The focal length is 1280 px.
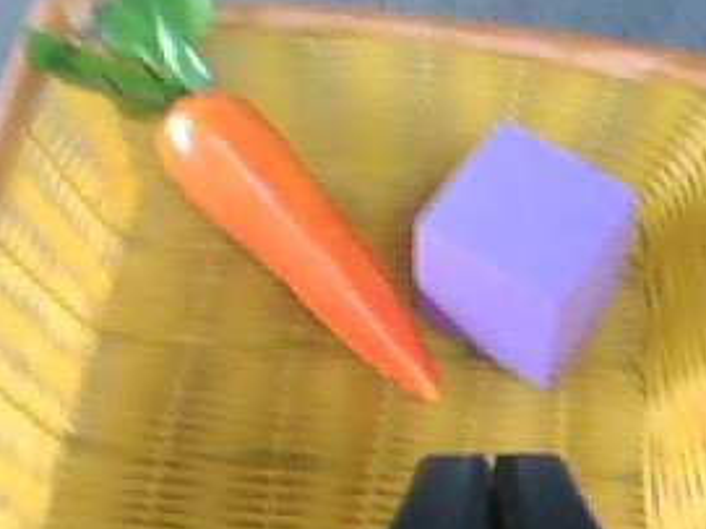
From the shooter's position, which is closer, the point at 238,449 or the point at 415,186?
the point at 238,449

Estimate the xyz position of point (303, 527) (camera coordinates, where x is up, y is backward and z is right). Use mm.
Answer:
(-92, -454, -17)

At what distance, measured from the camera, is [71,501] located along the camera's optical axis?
0.460 meters

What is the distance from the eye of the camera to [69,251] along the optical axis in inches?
19.28

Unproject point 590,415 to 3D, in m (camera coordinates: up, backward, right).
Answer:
(-0.058, -0.485, 0.090)

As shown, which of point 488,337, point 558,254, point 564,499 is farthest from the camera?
point 488,337

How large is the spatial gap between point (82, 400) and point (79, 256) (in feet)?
0.176

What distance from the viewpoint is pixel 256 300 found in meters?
0.507

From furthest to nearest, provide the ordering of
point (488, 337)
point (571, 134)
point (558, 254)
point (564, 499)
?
point (571, 134)
point (488, 337)
point (558, 254)
point (564, 499)

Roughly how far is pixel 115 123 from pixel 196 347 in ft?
0.317

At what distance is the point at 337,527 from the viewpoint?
17.90 inches

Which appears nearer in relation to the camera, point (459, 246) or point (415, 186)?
point (459, 246)

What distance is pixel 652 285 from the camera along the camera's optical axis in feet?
1.681

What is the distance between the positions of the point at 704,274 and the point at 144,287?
0.217 meters

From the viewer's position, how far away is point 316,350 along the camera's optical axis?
497 mm

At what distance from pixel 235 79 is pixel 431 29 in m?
0.080

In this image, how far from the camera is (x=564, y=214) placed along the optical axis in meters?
0.460

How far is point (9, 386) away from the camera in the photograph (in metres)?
0.448

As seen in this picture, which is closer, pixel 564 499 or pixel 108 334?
pixel 564 499

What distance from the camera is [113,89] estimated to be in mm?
499

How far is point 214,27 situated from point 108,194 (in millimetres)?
78

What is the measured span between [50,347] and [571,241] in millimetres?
189

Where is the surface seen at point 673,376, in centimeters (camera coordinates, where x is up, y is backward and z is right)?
(-4.3, -47.9, 12.2)
